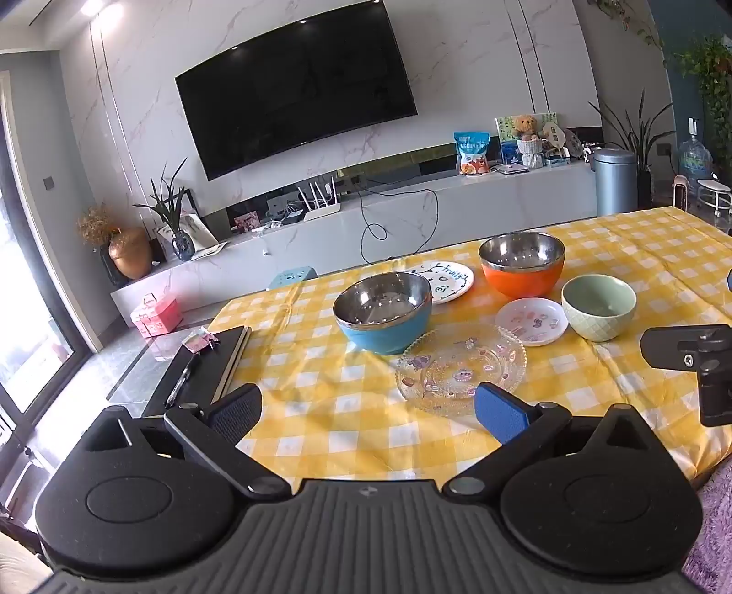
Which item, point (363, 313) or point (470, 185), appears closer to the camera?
point (363, 313)

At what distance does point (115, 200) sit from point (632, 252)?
2.60 meters

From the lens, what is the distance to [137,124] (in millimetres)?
1527

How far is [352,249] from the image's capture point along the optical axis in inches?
65.09

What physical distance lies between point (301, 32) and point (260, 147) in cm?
64.9

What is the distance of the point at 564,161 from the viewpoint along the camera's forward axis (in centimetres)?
144.7

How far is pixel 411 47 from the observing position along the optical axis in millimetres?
1346

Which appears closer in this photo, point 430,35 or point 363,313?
point 363,313

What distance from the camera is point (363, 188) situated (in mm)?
1743

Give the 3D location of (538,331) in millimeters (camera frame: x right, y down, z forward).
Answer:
(205, 32, 371)

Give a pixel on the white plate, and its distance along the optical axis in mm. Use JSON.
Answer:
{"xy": [446, 283], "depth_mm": 524}

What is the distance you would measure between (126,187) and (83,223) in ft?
1.25

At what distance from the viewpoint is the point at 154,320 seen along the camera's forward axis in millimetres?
1642

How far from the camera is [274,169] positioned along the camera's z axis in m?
1.70

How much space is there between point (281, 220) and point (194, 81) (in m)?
0.96

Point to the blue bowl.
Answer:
(384, 313)

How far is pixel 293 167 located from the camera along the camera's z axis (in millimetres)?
1694

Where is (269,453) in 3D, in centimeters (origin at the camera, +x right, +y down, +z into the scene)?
(-10.3, 15.6, 32.5)

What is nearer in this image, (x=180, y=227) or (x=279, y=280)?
(x=279, y=280)
